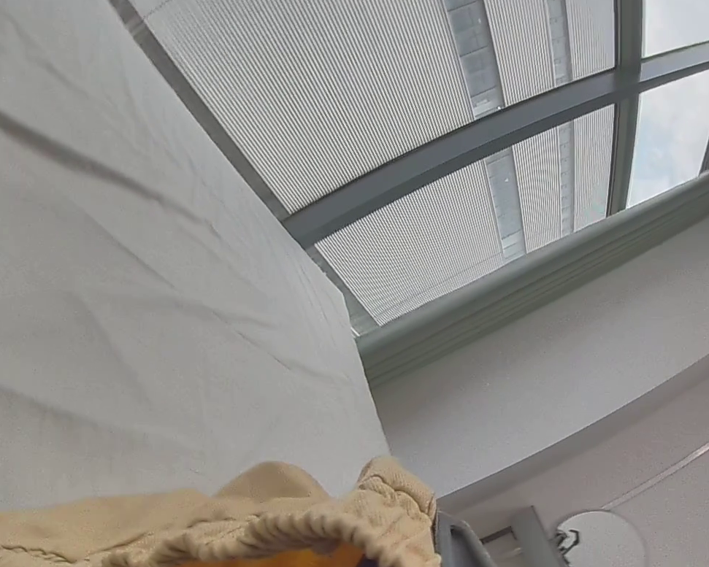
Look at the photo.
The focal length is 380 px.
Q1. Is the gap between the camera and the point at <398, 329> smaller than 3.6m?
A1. Yes.

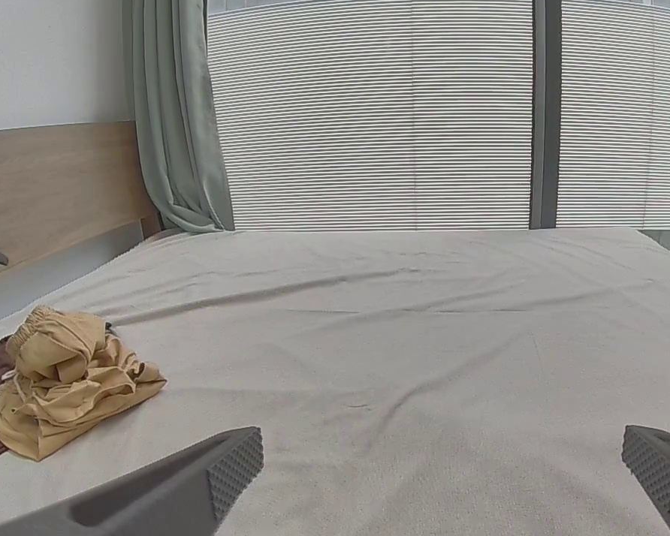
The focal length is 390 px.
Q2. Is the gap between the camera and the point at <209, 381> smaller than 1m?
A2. Yes.

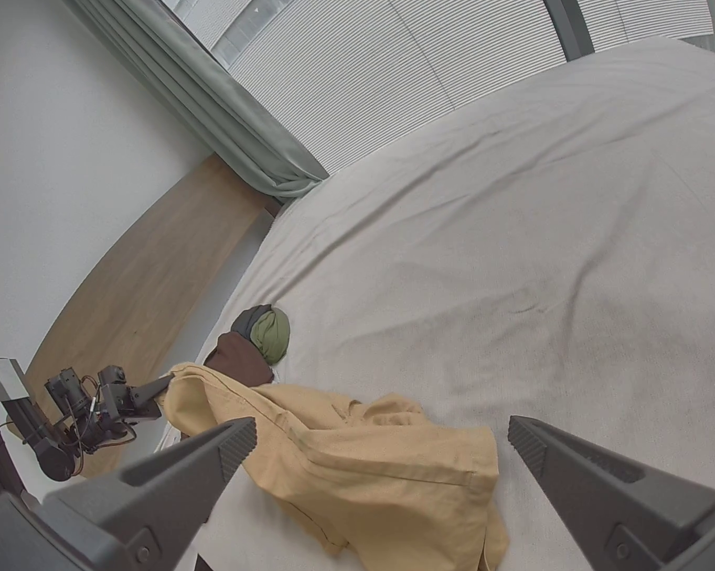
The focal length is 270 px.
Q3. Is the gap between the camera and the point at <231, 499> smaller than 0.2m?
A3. No.

